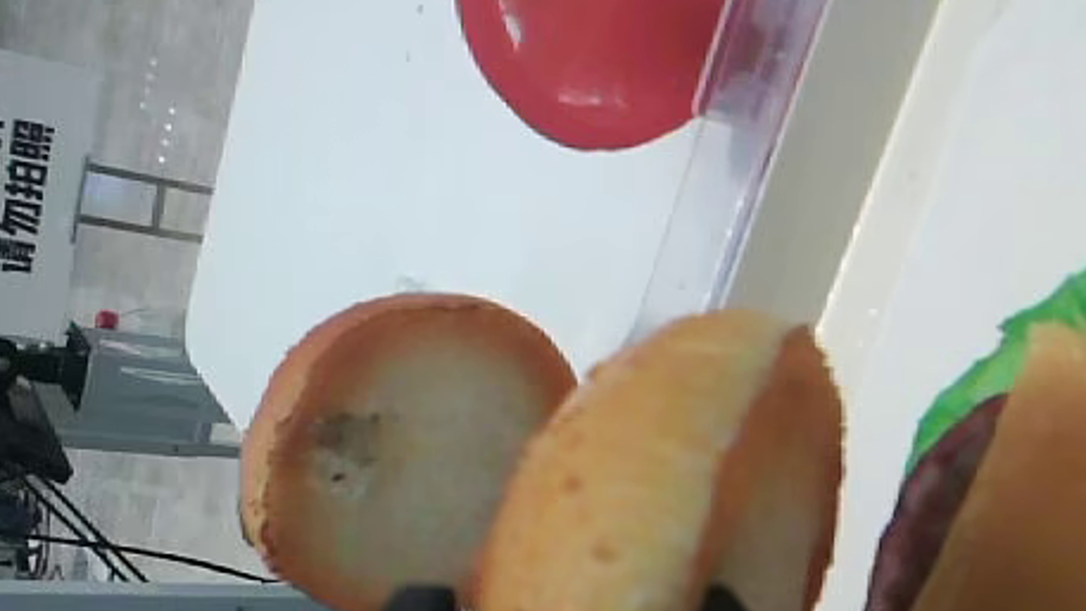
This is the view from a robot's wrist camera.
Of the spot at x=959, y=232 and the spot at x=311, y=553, the spot at x=959, y=232 is lower.
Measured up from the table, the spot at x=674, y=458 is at 5.3 inches.
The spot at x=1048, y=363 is 2.0 inches above the table.
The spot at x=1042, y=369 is 2.1 inches above the table.
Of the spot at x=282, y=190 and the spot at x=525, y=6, the spot at x=282, y=190 is lower.
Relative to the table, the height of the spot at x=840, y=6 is 0.9 inches.
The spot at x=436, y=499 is 2.0 inches above the table.
